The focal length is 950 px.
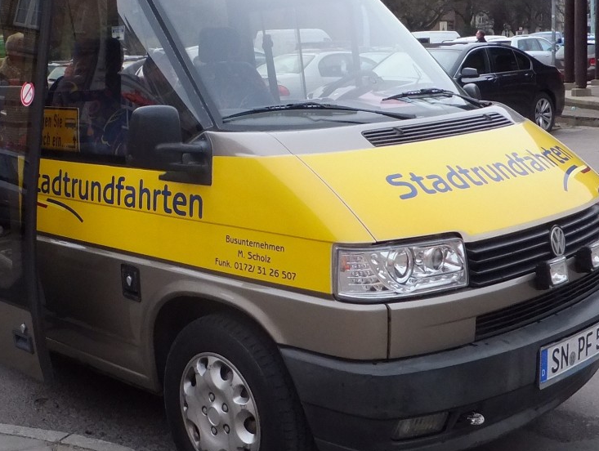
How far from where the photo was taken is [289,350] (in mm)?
3492

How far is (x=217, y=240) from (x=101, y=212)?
2.56 ft

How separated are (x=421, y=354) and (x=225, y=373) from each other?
800mm

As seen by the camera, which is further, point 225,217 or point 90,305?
point 90,305

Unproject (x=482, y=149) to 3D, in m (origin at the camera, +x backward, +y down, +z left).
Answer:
(-4.05, -0.32, -0.77)

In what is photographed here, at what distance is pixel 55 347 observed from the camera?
4694mm

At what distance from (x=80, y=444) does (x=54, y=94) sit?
1676mm

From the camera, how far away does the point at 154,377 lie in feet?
13.7

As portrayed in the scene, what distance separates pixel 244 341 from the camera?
359cm

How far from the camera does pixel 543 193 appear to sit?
3937mm

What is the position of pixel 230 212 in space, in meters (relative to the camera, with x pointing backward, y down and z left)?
(-3.64, -0.05, 0.26)

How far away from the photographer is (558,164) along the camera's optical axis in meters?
4.31

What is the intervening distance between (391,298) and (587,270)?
41.6 inches

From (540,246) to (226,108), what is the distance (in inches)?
53.6

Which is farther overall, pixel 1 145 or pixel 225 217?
pixel 1 145

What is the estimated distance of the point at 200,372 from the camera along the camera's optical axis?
3.80 metres

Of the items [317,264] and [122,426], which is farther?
[122,426]

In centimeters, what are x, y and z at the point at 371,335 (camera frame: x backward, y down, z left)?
(-331, 38, -25)

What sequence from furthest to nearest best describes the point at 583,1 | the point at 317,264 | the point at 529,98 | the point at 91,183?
the point at 583,1 > the point at 529,98 > the point at 91,183 > the point at 317,264

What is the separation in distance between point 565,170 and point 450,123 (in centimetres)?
57

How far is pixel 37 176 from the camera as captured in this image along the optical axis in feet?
13.6

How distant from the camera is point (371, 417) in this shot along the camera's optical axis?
10.9 ft

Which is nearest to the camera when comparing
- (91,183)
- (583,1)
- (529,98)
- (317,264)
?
(317,264)
